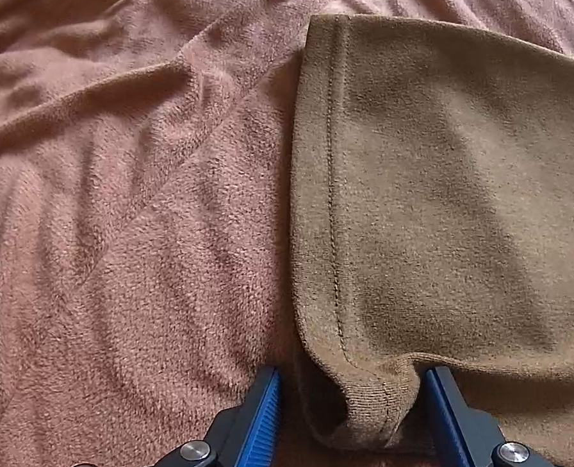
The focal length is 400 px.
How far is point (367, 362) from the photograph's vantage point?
0.359ft

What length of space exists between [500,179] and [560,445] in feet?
0.330

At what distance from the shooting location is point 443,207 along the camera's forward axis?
13.2 centimetres

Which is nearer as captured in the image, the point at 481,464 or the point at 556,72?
the point at 481,464

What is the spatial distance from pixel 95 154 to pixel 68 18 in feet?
0.448

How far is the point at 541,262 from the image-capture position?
0.396 feet

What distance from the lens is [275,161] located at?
0.144 metres

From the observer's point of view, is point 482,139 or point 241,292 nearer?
point 241,292

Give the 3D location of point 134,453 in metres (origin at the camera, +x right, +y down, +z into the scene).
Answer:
(-0.047, 0.061, 0.096)

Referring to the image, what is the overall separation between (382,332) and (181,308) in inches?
2.45

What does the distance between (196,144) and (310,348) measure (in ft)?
0.288

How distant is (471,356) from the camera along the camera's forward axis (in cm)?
10.8

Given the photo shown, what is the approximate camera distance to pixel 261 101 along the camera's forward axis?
159 millimetres

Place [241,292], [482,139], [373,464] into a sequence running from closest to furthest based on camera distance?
[373,464], [241,292], [482,139]

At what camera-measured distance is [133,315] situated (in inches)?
4.58

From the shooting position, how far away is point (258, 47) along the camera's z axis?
173mm

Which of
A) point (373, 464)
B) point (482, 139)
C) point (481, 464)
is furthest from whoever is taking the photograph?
point (482, 139)

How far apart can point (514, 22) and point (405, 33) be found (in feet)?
0.302

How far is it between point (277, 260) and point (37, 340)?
88mm

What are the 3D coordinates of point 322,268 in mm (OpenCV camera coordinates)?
(11, 11, 122)

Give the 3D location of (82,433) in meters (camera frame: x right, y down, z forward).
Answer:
(-0.065, 0.058, 0.098)

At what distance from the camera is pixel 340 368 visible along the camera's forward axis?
105 millimetres

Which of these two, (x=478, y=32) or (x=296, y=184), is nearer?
(x=296, y=184)
